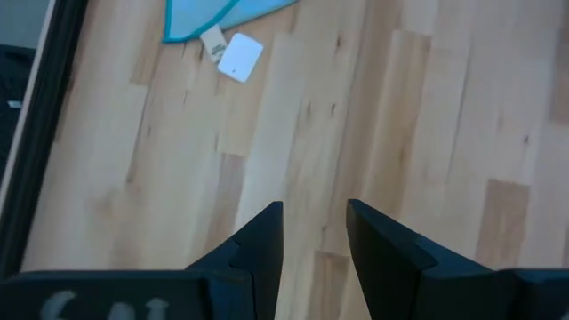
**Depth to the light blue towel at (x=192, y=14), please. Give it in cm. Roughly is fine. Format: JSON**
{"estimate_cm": 33}

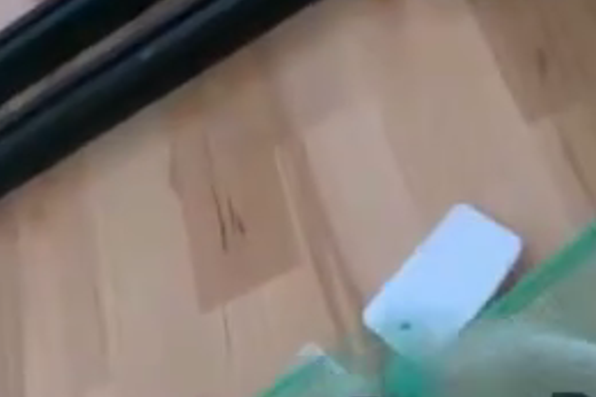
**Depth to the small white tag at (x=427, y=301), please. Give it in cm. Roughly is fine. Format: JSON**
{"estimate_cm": 23}

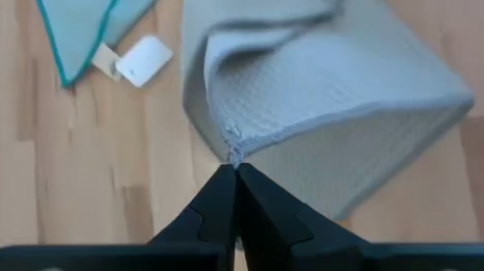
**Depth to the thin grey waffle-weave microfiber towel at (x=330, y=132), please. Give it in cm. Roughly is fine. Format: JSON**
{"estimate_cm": 27}

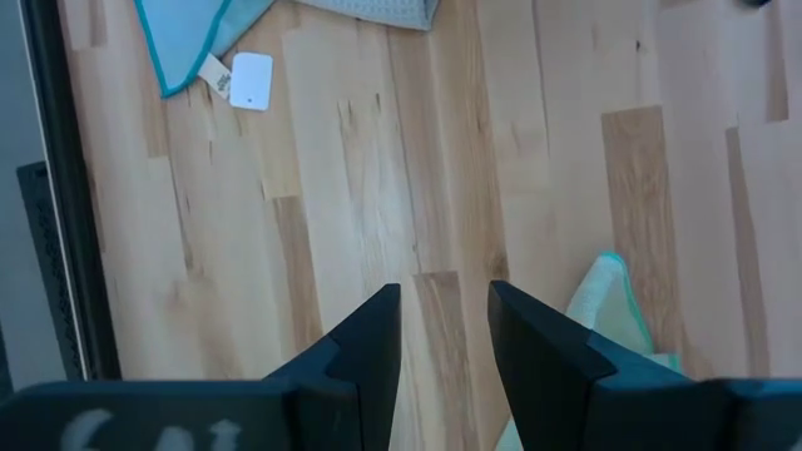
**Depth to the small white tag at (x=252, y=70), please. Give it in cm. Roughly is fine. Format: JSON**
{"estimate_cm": 37}

